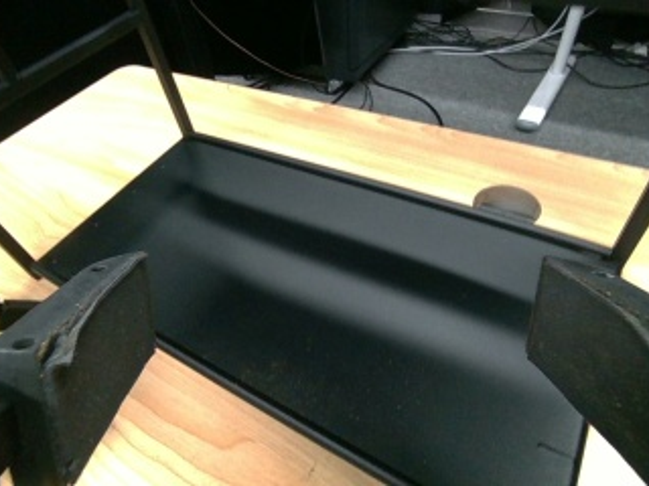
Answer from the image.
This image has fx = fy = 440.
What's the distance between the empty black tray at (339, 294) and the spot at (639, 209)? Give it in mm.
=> The distance is about 174 millimeters.
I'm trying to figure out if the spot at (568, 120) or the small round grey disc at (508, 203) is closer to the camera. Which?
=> The small round grey disc at (508, 203) is closer.
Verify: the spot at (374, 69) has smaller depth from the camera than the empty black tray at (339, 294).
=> No
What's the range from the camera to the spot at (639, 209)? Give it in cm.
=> 25.2 centimeters.
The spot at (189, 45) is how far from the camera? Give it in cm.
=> 147.7 centimeters or so.
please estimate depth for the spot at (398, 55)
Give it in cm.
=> It's about 191.3 centimeters away.
